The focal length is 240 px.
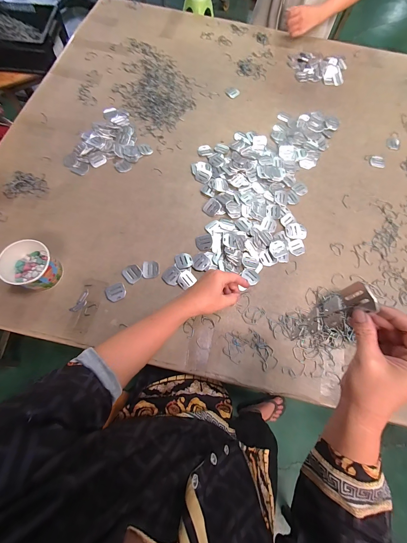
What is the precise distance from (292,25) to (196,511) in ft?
4.15

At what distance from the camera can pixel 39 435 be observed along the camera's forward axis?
20.8cm

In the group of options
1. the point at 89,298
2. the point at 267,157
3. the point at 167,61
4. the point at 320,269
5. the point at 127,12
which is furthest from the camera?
the point at 127,12

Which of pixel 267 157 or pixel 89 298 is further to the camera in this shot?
pixel 267 157

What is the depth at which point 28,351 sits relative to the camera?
1.21m

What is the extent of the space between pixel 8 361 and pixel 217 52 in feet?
5.20

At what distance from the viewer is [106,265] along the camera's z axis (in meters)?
0.55

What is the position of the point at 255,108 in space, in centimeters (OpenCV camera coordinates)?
(16.4, -51.2, 76.5)

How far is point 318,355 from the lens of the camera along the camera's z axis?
505 mm

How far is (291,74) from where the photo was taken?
32.79 inches

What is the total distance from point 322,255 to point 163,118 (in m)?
0.60

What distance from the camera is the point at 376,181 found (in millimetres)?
677

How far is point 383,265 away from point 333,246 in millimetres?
123

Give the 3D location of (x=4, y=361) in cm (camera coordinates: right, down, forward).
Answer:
(-94.3, 42.4, 115.1)

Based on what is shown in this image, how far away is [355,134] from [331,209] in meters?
0.29

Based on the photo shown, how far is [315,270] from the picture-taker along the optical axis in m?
0.58

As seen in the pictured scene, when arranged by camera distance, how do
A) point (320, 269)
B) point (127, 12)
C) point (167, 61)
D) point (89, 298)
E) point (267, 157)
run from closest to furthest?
point (89, 298) < point (320, 269) < point (267, 157) < point (167, 61) < point (127, 12)

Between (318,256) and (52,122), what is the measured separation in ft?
2.73

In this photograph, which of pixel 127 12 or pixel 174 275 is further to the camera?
pixel 127 12

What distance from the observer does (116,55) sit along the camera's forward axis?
2.727 ft

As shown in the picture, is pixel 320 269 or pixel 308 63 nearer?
pixel 320 269

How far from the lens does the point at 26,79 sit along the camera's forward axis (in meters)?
1.01

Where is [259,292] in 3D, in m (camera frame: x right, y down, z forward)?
(0.126, 0.047, 0.545)
